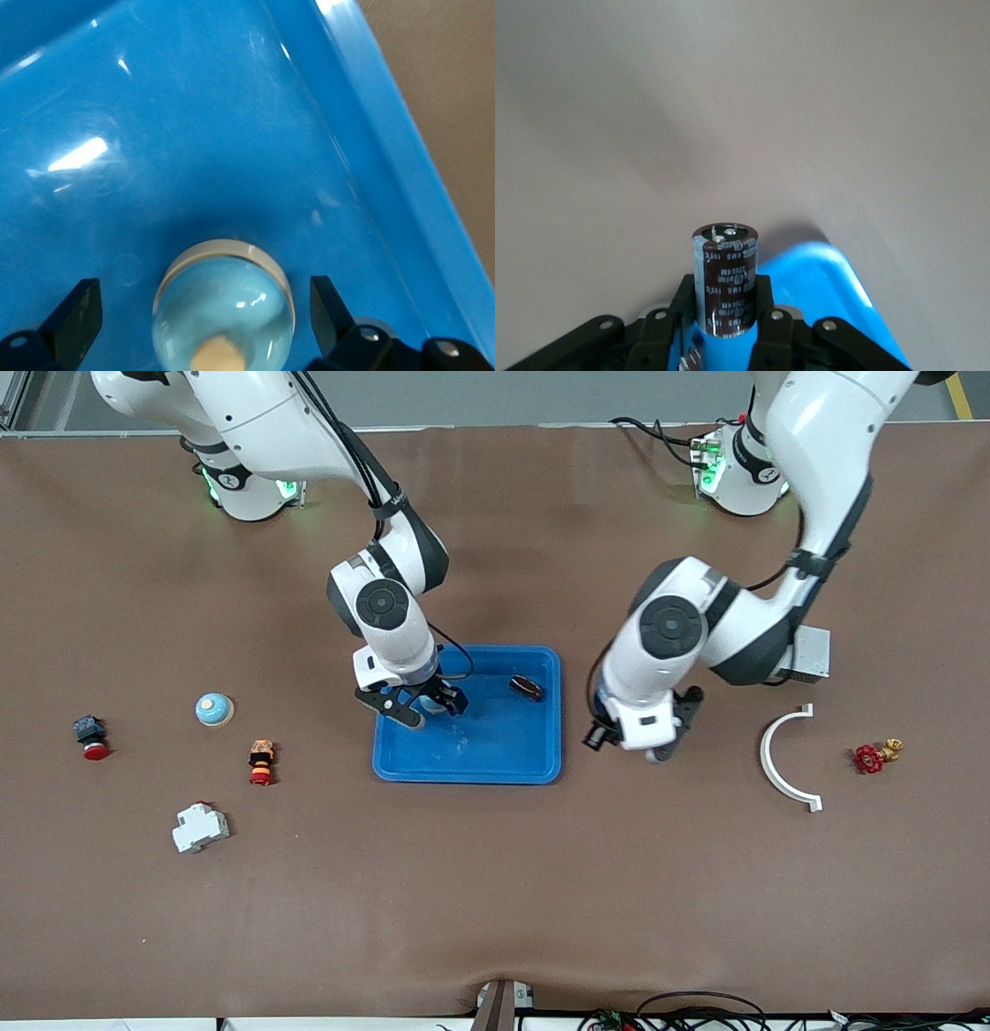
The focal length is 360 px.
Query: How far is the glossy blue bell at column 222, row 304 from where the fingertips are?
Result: ~2.8 centimetres
